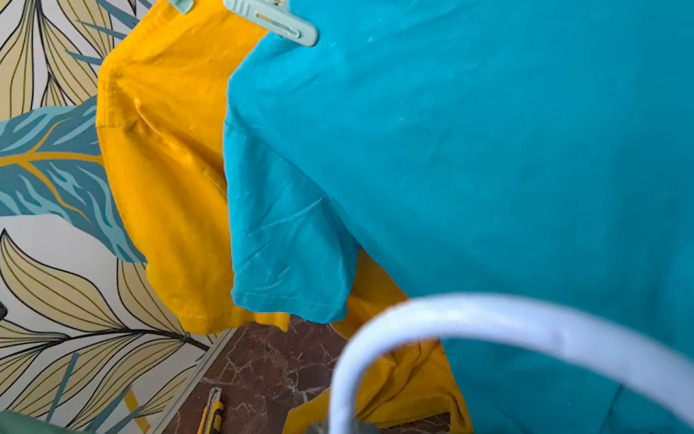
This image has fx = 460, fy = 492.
- How far is point x=345, y=175 from point x=364, y=18, in centimetres? No need to be exact.
- The segment joining point x=345, y=175 and point x=364, y=18 has a length of 11 cm.
- How far back from the lens is point x=345, y=175, in centimetres? No need to be exact.
- From the viewpoint of this photo, point x=345, y=175 is 34 cm away.
- How far does point x=87, y=190 lie from the point of view of this shot, in centimetres? No need to be exact.
- Point x=87, y=190 sits 68 cm from the camera.
